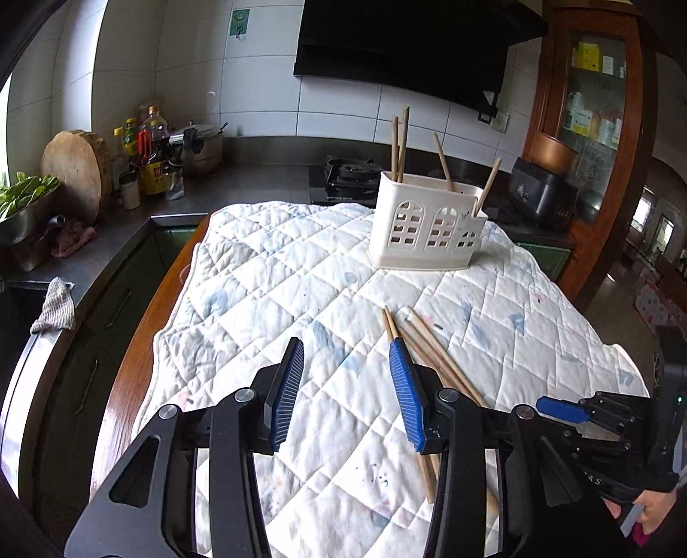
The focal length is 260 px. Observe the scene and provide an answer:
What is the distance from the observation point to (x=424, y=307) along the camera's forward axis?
0.36 m

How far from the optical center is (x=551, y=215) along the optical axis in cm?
82.2

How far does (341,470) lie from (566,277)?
1280mm

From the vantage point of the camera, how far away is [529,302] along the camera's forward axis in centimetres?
40.3

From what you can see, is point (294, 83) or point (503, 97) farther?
point (503, 97)

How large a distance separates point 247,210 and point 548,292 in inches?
26.60

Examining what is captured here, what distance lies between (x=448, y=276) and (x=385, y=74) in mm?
870

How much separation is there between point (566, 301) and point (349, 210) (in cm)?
54.0

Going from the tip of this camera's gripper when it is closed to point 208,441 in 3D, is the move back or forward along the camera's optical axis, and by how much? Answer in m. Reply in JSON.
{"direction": "back", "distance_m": 0.073}

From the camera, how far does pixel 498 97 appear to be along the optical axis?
0.92m

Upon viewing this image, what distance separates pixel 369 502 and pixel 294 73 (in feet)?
3.74

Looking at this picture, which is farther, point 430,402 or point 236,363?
point 236,363

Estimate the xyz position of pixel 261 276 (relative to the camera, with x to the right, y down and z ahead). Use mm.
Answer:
(-124, -2, 374)

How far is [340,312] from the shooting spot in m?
0.34

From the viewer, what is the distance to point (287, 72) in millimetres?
797

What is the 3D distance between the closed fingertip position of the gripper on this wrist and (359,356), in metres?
0.16

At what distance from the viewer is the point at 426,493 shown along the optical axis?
163mm

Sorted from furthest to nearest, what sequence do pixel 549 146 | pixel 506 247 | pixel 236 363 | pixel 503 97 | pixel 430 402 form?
pixel 503 97 → pixel 549 146 → pixel 506 247 → pixel 236 363 → pixel 430 402

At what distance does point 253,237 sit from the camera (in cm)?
45.6

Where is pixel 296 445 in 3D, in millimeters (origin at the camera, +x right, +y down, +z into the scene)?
(-44, 146, 194)

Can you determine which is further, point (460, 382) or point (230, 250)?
point (230, 250)

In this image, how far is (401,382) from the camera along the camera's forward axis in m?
0.09

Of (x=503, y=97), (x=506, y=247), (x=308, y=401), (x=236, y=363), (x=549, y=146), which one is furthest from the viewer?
(x=503, y=97)

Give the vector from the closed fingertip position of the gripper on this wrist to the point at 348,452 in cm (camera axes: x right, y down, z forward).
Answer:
(0.2, 11.7, 6.3)

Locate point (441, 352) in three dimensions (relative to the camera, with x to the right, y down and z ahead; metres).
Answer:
(0.114, 0.089, 0.296)

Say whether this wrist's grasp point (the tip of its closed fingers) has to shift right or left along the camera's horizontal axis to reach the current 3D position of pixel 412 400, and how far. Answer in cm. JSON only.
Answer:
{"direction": "right", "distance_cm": 2.1}

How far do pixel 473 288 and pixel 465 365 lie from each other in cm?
17.3
